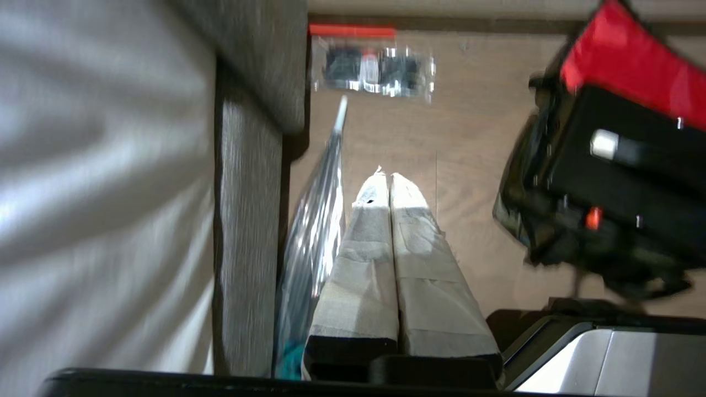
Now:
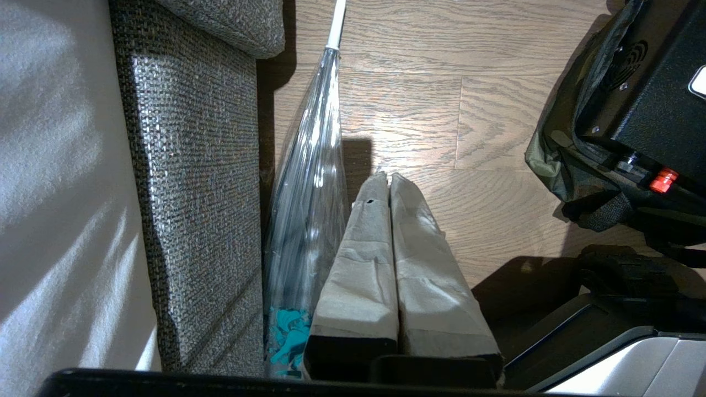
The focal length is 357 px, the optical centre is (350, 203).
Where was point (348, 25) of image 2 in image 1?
[349, 116]
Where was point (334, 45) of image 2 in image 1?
[339, 128]
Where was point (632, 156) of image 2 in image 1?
[565, 197]
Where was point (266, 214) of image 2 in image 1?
[278, 261]
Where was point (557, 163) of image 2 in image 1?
[518, 214]
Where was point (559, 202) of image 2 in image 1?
[526, 250]
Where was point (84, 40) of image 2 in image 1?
[208, 87]
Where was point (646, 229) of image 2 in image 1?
[602, 271]
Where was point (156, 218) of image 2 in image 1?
[222, 206]
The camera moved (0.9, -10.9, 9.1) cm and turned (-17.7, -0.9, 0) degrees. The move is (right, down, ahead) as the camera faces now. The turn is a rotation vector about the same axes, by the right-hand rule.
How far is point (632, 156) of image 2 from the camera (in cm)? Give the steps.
In image 1: (565, 197)
Lens distortion: small
With the camera's turn undone = (565, 197) rotated by (17.7, 0.9, 0) degrees = (585, 82)
Disparity in y = 82 - 156 = -74 px
Pixels from centre = 82 - 203 = -121 px
Depth = (focal length * move down - pixels from centre * move ahead) / disparity = (357 * (-10.9) - (-121) * 9.1) / (-74) = (-3891.3 - (-1101.1)) / (-74) = -2790.2 / (-74) = 37.7 cm
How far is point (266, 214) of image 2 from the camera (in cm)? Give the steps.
In image 1: (278, 261)
Lens distortion: small
With the camera's turn undone = (278, 261) rotated by (17.7, 0.9, 0) degrees = (284, 150)
Disparity in y = 150 - 214 = -64 px
Pixels from centre = 150 - 203 = -53 px
Depth = (focal length * move down - pixels from centre * move ahead) / disparity = (357 * (-10.9) - (-53) * 9.1) / (-64) = (-3891.3 - (-482.3)) / (-64) = -3409 / (-64) = 53.3 cm
